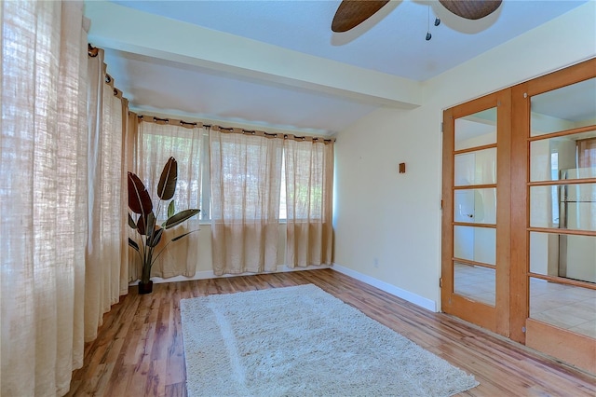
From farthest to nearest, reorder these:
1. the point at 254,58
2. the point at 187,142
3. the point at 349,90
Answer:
the point at 187,142
the point at 349,90
the point at 254,58

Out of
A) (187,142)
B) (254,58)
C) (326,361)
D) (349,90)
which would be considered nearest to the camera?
(326,361)

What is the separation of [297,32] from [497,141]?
2.05 m

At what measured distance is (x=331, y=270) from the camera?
4719 millimetres

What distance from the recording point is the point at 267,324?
248cm

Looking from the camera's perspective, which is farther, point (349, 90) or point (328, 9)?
point (349, 90)

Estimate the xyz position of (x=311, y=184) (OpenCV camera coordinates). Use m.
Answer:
(0.24, -0.24, 4.66)

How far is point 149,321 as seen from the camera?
2588mm

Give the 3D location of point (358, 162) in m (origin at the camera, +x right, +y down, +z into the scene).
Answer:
(0.97, -0.58, 4.23)

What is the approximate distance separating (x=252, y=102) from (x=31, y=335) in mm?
3079

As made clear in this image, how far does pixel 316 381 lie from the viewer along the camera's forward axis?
169 centimetres

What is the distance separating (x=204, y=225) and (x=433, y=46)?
12.0ft

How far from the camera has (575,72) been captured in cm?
192

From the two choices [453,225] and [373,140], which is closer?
[453,225]

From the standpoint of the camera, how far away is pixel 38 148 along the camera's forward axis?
1.25 metres

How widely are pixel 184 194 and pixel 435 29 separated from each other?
11.6 feet

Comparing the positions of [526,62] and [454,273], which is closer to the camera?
[526,62]

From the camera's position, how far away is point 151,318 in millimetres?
2652

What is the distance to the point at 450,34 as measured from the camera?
2213 millimetres

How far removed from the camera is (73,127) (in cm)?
156

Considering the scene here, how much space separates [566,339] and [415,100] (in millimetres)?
2548

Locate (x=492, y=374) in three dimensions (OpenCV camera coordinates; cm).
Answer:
(134, 121, 180)

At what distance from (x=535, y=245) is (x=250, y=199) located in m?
3.46
